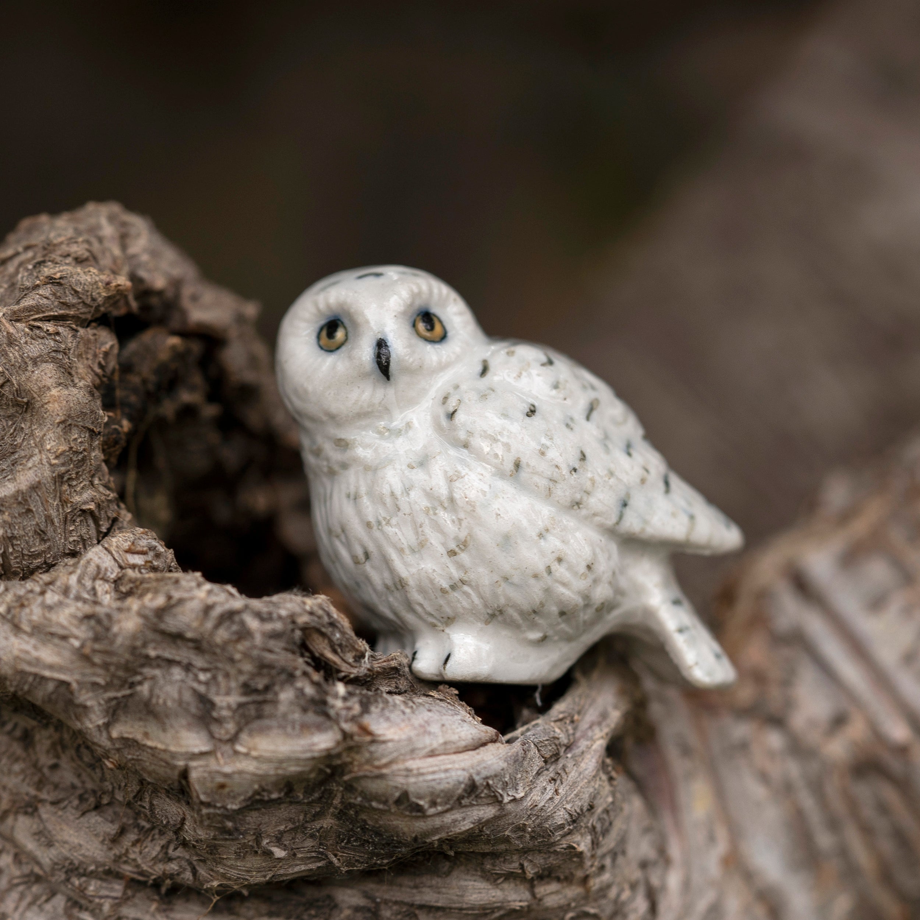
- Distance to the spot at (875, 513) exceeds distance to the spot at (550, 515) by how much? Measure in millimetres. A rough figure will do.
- 34 mm
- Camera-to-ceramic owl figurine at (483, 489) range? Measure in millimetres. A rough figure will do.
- 96 mm
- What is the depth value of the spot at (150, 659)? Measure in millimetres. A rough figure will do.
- 83 mm
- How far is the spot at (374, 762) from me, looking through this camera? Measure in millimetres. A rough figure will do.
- 85 mm
